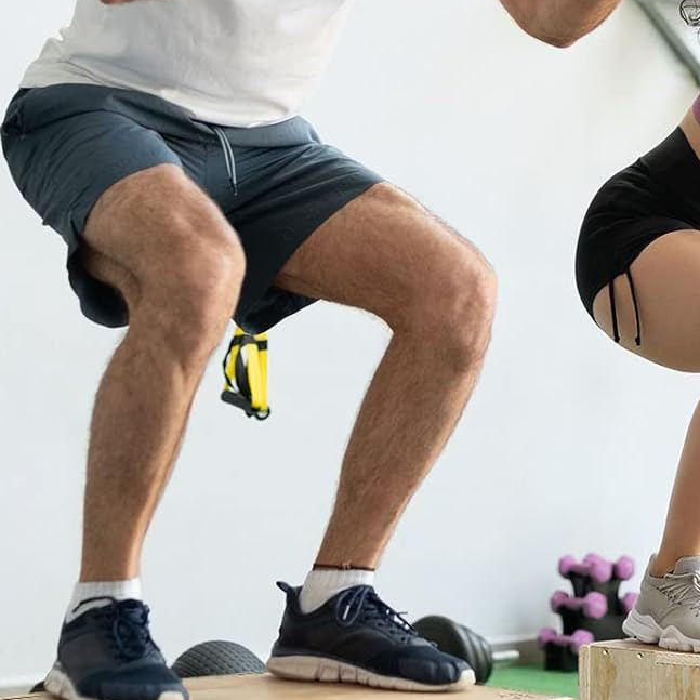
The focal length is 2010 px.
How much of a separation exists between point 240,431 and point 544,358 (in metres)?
0.93

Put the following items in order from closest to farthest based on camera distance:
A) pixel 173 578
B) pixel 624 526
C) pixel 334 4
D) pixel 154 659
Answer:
pixel 154 659
pixel 334 4
pixel 173 578
pixel 624 526

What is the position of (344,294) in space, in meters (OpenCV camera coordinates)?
(-0.01, -0.06, 2.19)

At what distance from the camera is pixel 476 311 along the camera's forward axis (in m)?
2.16

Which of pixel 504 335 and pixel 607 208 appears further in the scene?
pixel 504 335

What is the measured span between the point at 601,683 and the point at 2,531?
192 cm

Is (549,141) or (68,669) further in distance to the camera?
(549,141)

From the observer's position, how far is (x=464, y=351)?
216cm

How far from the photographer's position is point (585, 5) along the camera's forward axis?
2180 mm

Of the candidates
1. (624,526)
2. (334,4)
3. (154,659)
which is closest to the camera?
(154,659)

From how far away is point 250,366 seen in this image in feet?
11.3

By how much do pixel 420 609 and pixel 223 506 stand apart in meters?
0.61

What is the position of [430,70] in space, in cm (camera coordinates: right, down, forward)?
(19, -67, 478)

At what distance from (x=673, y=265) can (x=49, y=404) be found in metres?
1.96

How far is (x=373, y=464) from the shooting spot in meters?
2.18

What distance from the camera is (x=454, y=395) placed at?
218cm

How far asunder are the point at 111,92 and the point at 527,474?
9.78ft

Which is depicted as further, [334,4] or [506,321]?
[506,321]

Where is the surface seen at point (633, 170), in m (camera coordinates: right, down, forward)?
(0.38, -0.24, 2.69)

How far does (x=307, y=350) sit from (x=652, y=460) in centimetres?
117

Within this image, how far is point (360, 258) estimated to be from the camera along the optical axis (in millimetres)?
2166

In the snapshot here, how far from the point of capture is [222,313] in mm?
1945

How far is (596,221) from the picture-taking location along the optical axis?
8.79 ft
